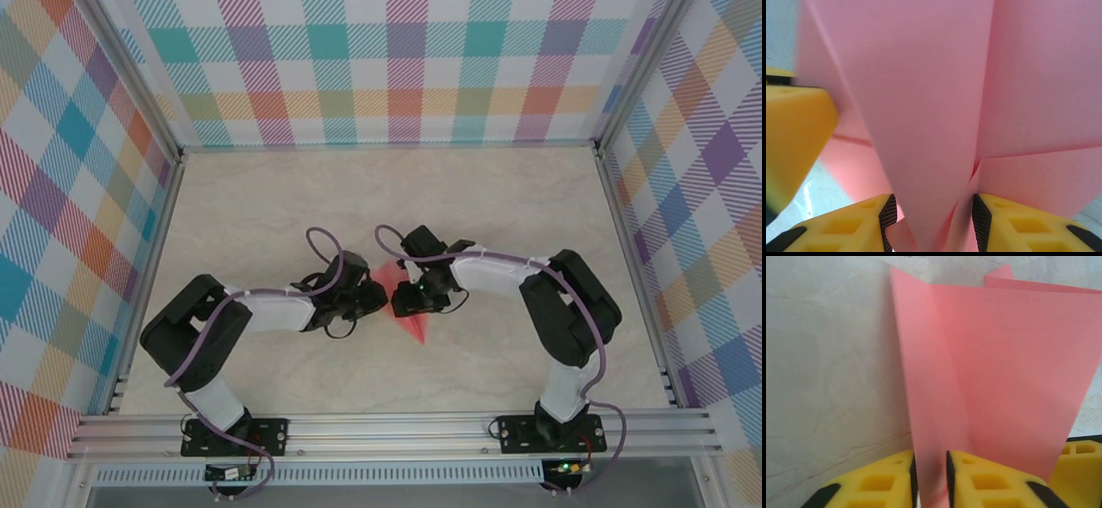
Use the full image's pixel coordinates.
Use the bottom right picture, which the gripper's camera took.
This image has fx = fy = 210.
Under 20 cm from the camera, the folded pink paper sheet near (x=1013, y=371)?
Yes
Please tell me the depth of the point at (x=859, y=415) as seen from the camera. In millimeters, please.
84 mm or so.
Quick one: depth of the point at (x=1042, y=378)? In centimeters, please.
That's 10.4 cm.
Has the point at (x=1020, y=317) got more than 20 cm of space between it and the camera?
No
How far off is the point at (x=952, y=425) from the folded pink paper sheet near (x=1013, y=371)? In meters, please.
~0.041 m
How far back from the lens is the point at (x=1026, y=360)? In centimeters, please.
That's 10.2 cm.
